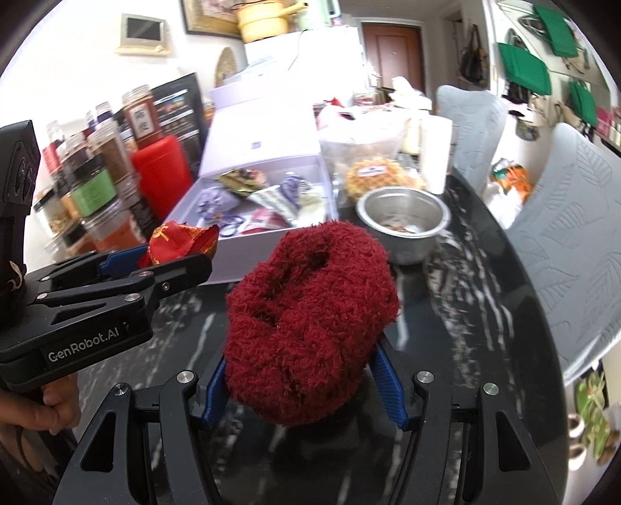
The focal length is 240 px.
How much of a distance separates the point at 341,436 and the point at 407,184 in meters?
0.31

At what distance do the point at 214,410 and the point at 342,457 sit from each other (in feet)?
0.37

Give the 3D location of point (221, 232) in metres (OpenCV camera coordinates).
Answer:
(-0.122, -0.047, 0.331)

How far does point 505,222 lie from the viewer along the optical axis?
120.9 centimetres

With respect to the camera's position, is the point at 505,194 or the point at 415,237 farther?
the point at 505,194

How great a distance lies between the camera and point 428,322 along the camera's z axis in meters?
0.19

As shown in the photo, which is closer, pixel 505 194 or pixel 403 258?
pixel 403 258

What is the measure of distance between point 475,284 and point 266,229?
0.26m

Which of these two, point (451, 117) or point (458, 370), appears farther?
point (451, 117)

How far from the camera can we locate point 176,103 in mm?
360

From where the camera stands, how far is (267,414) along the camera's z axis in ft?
0.25

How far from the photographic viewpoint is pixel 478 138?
1.434 ft

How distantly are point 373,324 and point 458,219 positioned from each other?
29.5 cm

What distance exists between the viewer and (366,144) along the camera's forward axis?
32.1 cm

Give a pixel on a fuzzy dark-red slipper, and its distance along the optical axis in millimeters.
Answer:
(310, 329), 81 millimeters

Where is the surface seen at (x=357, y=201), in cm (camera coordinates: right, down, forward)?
(7.2, -8.7, 31.5)

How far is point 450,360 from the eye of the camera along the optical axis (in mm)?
159

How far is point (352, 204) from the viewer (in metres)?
0.32
